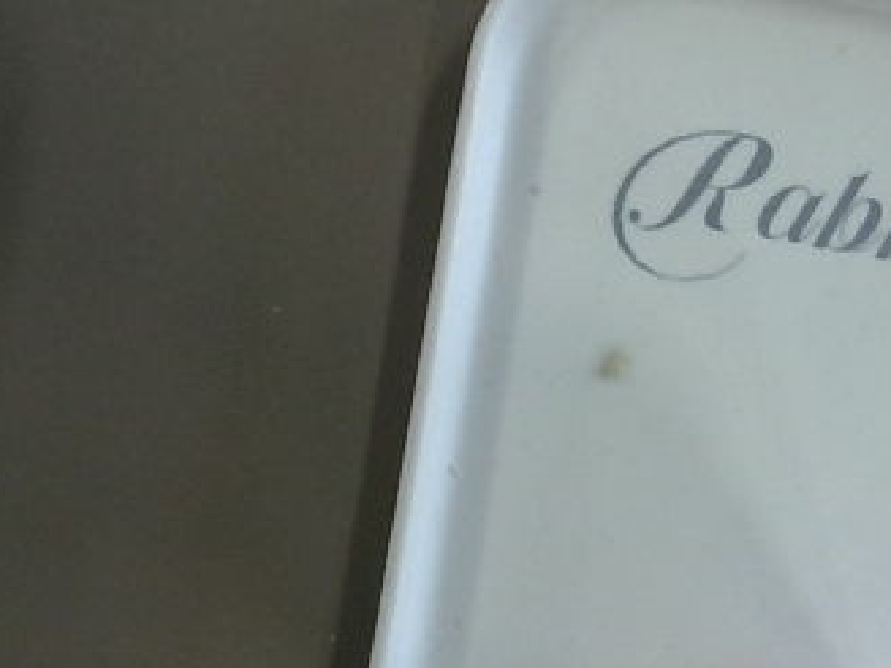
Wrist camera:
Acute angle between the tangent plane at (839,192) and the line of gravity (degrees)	90 degrees
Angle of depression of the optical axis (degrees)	87 degrees
